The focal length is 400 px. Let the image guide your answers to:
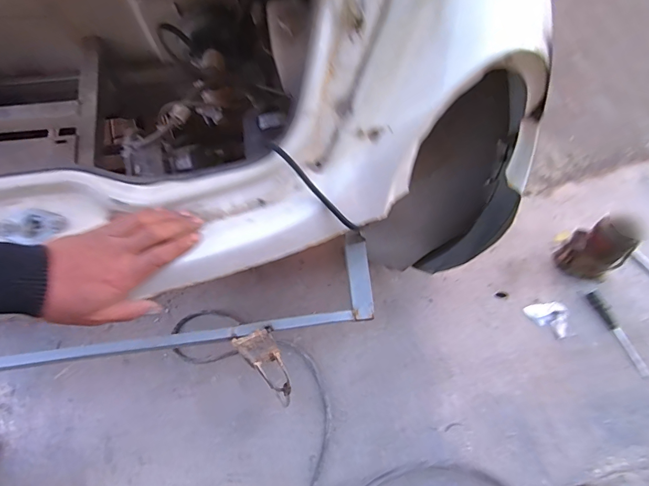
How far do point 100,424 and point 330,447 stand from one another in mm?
603

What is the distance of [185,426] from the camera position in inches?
40.40

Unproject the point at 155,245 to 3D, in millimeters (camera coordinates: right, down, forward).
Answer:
(-188, 3, 441)

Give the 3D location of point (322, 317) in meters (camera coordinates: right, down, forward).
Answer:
(-0.005, 0.142, 0.754)

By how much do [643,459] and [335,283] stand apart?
2.871 ft

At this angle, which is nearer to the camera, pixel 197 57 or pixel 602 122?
pixel 197 57

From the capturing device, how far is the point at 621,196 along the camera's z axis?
4.555ft

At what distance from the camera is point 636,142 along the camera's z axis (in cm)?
146.4

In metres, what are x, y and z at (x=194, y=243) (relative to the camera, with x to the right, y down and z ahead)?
(-0.150, 0.001, 0.457)

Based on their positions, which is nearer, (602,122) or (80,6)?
(80,6)

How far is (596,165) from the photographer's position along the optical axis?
56.75 inches

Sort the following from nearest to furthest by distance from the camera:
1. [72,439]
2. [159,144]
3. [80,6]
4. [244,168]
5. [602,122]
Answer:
[244,168] < [159,144] < [80,6] < [72,439] < [602,122]

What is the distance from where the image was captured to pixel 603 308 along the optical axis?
1170 mm

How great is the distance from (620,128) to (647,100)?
0.500ft

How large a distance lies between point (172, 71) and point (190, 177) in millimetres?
677

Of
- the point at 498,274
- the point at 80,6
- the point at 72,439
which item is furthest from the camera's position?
the point at 498,274

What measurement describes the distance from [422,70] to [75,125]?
0.772 metres

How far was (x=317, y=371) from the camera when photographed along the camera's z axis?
1.082 metres

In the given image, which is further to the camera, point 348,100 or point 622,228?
point 622,228

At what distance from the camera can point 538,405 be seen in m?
1.042

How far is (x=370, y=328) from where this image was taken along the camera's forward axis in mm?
1139

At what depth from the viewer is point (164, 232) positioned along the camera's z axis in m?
0.447

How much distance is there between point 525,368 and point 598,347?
0.222 m
